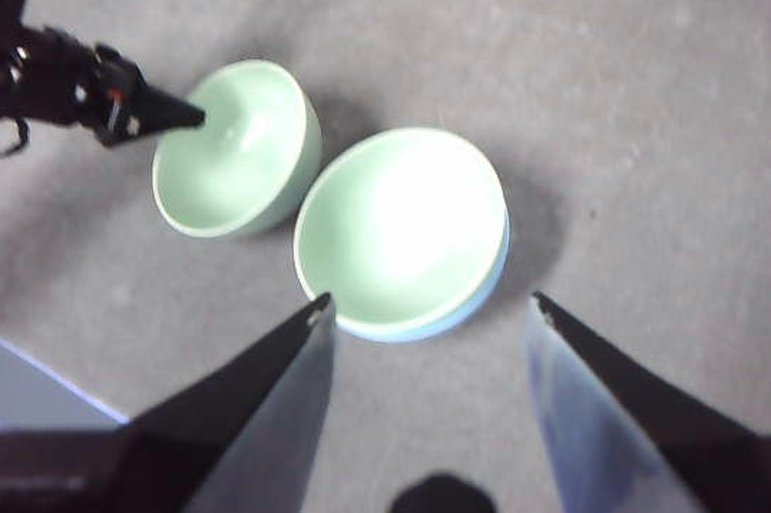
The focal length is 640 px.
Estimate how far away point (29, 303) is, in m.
0.52
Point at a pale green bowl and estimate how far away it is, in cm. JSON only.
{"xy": [231, 175], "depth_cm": 50.9}
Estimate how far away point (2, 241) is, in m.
0.55
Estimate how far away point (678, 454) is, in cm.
7.2
